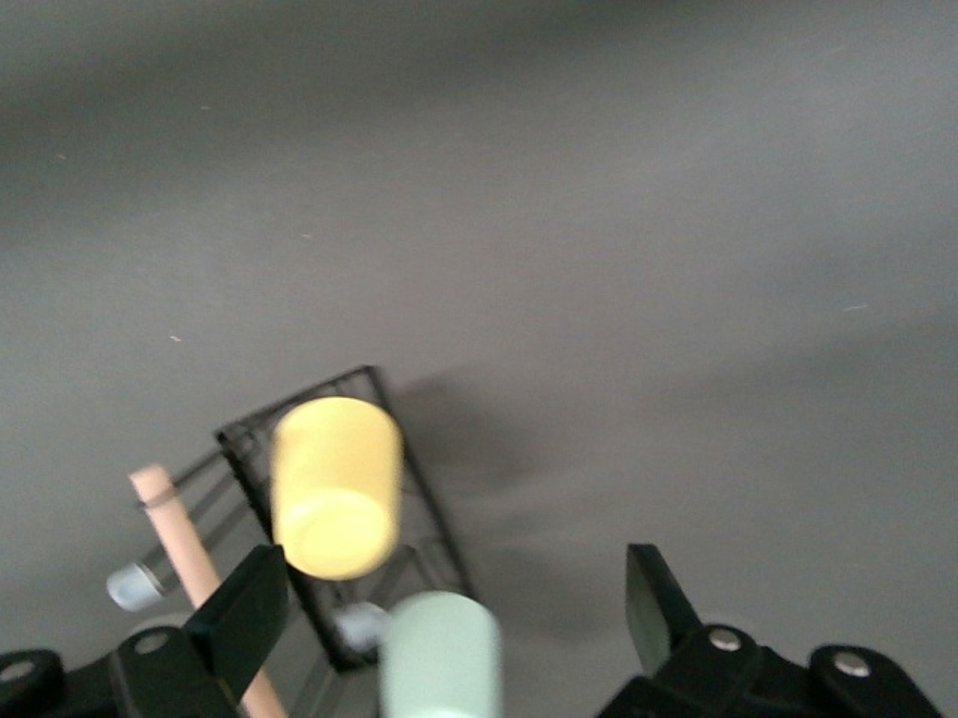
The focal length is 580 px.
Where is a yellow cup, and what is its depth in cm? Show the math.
Position in the image: (337, 445)
Edge pixels: (337, 397), (337, 579)
Apparent span = 579 - 397 = 182 px
Physical span ~ 10.5 cm
Distance from the camera = focal length * physical span / apparent span = 580 * 10.5 / 182 = 33.5 cm
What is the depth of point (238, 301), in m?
0.43
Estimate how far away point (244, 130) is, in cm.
40.3
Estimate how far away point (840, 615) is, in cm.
45.5
